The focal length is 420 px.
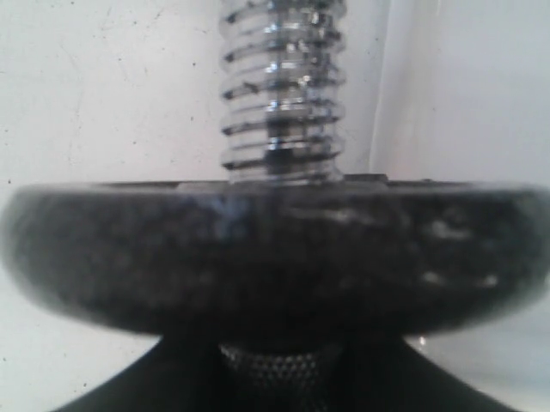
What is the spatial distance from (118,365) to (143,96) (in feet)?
0.314

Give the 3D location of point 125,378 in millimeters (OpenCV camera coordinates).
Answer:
(-24, 30, 68)

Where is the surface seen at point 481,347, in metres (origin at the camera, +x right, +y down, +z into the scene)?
(0.071, 0.055, 0.145)

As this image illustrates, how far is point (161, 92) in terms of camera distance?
146mm

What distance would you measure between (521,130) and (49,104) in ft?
0.542

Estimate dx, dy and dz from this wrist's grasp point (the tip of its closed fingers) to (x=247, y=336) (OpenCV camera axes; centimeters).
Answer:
(-0.6, -0.6, -4.7)

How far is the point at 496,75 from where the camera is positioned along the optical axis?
151 millimetres

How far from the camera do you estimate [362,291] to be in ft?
0.242

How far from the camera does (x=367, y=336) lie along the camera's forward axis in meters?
0.081

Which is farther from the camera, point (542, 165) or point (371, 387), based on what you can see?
point (542, 165)

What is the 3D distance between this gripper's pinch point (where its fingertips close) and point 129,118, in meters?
0.080

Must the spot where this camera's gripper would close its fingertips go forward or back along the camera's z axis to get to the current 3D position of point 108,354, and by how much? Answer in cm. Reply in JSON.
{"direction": "forward", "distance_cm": 3.4}

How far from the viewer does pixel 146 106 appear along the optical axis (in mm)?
146

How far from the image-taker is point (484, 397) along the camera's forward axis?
6.3cm

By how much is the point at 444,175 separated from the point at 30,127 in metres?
0.147

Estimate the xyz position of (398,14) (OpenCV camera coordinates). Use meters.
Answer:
(0.045, -0.062, 0.153)

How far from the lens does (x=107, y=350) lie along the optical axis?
0.502ft

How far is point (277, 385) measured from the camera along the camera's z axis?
7.8 cm

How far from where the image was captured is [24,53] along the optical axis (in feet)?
0.490

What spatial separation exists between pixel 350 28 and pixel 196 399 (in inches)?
5.30

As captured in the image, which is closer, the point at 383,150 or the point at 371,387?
the point at 371,387

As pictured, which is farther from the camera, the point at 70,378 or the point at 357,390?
the point at 70,378

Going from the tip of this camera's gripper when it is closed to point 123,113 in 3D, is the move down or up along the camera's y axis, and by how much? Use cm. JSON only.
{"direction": "up", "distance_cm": 5.7}

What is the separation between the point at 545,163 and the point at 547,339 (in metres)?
0.060

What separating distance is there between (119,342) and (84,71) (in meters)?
0.096
